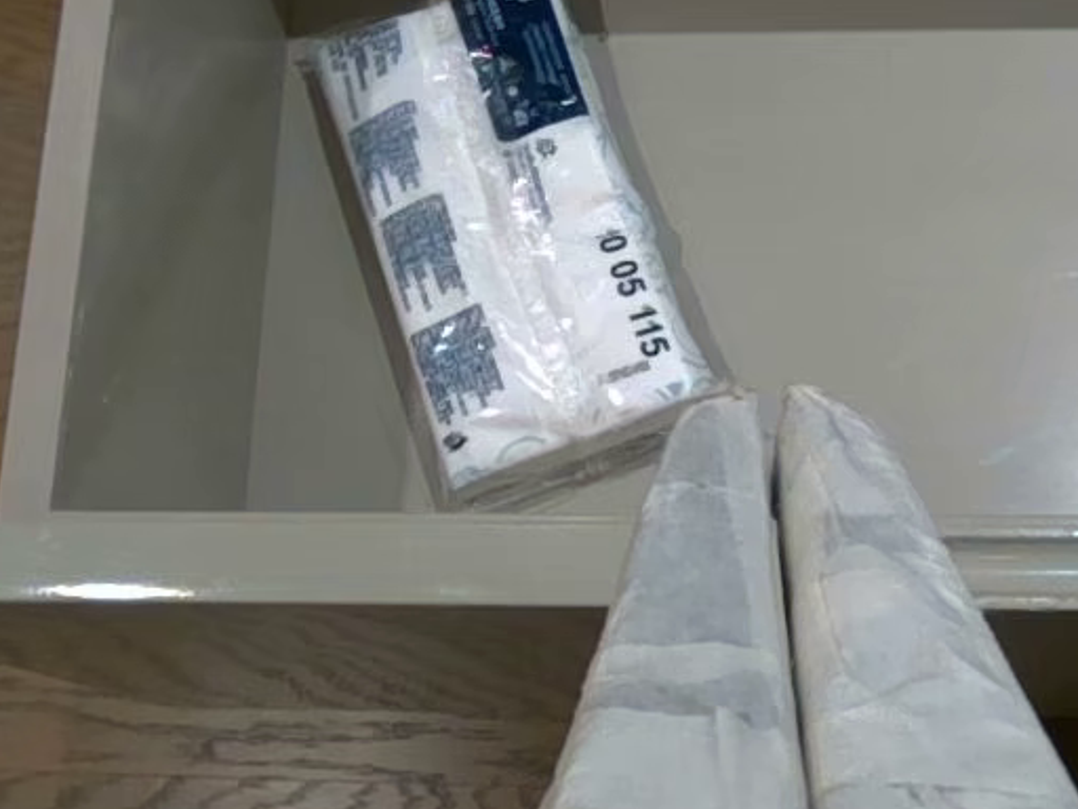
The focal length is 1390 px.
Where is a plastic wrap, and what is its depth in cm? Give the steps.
Pixel: (552, 363)
Edges: (376, 284), (639, 193)
Size in pixels = √((639 - 376)² + (284 - 193)²) = 278 px
Physical size ≈ 10.2 cm
Distance = focal length × physical size / size in pixels = 1390 × 10.2 / 278 = 51.0 cm
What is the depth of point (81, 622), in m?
0.331
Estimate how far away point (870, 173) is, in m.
0.543
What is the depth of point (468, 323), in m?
0.492
